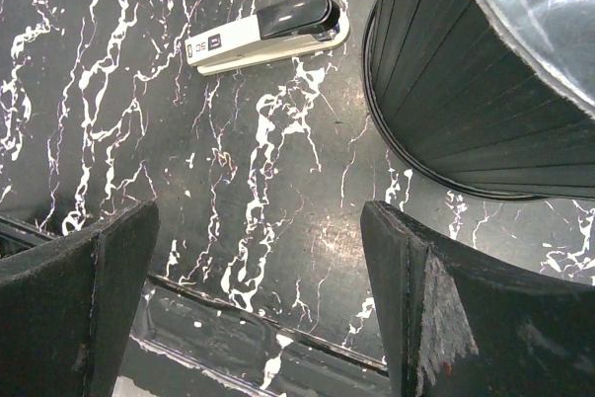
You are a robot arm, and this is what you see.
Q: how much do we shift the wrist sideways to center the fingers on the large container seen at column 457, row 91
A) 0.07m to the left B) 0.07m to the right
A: B) 0.07m to the right
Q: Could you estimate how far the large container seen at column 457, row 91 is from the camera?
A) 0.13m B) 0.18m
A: A) 0.13m
